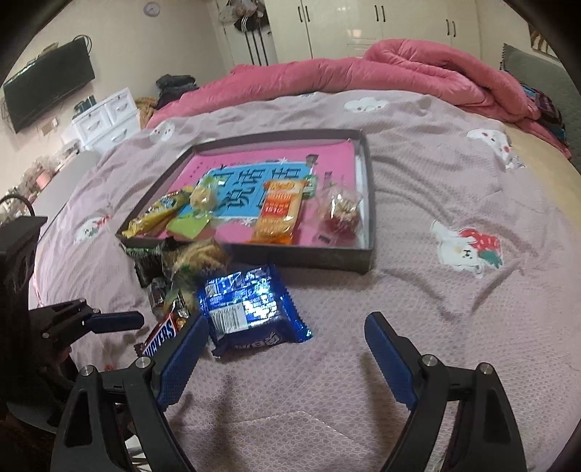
**Question:** From where the camera sits, does the spot at pixel 419,189 lie nearer than the spot at pixel 268,139?
**Answer:** Yes.

**Question:** Need depth of the spot at pixel 369,104 from the camera.
**Answer:** 37.8 cm.

**Question:** Need to know if the spot at pixel 303,338 is further from the camera than the spot at pixel 437,138.
**Answer:** No.

**Question:** Guess how far the spot at pixel 296,160 is from the lens.
**Answer:** 29.6 cm.

**Question:** How far is the spot at pixel 143,231 from where the picture was taken?
**Answer:** 22.7 cm.

